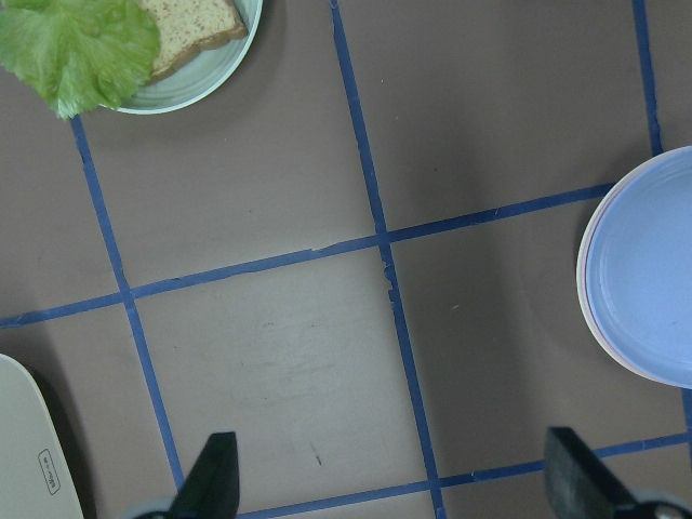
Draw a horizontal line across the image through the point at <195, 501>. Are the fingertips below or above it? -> In the image, the fingertips are above the point at <195, 501>.
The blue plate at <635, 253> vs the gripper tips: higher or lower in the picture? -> In the picture, the blue plate at <635, 253> appears higher than the gripper tips.
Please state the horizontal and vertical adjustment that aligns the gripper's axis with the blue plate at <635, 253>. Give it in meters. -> Pointing the fingers straight at the blue plate at <635, 253> calls for a shift of 0.231 m to the right and 0.034 m up.
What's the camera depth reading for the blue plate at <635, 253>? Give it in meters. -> Measured from the camera, the blue plate at <635, 253> is 0.429 m away.
